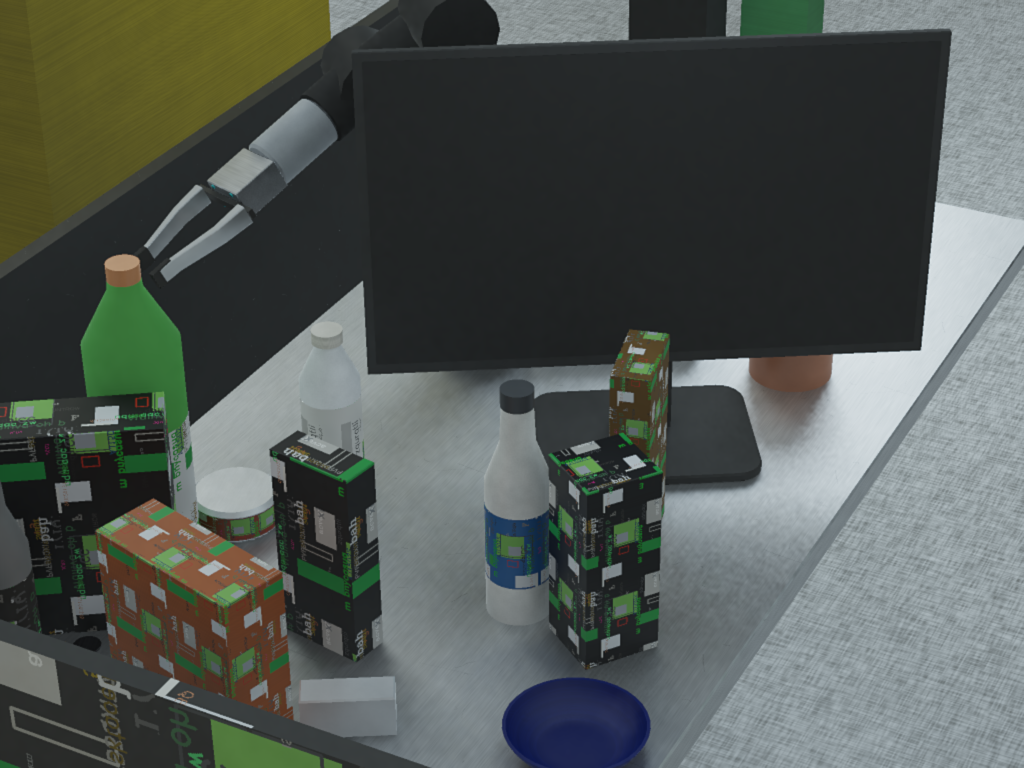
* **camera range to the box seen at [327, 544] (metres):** 1.96
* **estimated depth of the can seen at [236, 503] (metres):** 2.16
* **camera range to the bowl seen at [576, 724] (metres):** 1.93
